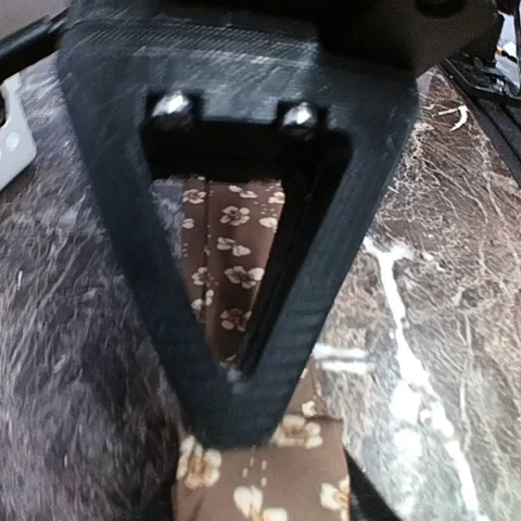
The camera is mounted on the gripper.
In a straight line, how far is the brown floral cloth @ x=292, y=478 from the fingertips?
2.3 cm away.
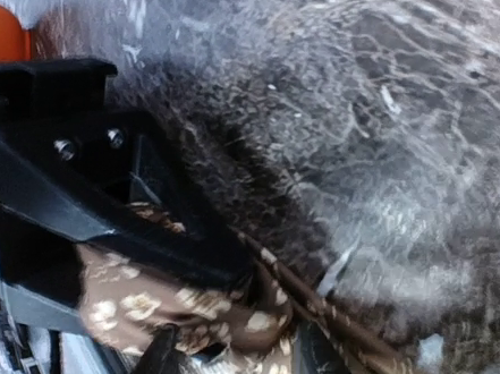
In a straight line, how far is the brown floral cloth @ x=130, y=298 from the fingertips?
3.0 cm away.
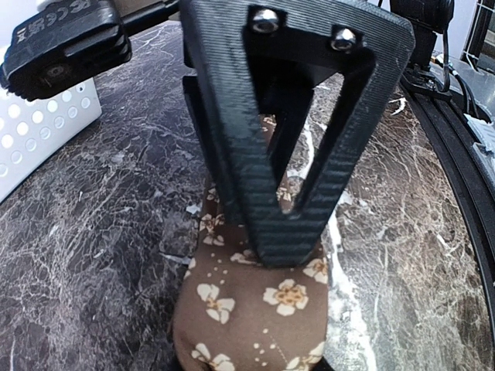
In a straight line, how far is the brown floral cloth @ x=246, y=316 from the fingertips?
4.1 cm away.
